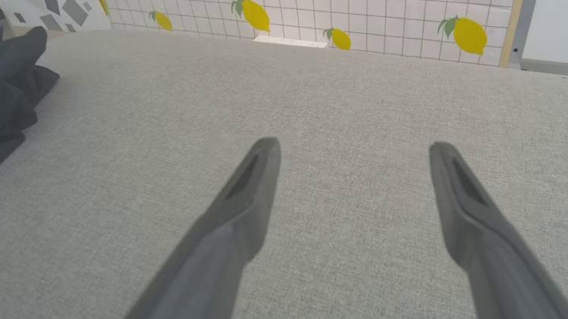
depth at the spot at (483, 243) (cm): 7.6
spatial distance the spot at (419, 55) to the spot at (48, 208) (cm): 85.2
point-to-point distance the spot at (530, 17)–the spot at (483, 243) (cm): 107.0
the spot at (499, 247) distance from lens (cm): 7.4
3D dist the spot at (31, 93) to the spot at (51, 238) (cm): 18.1
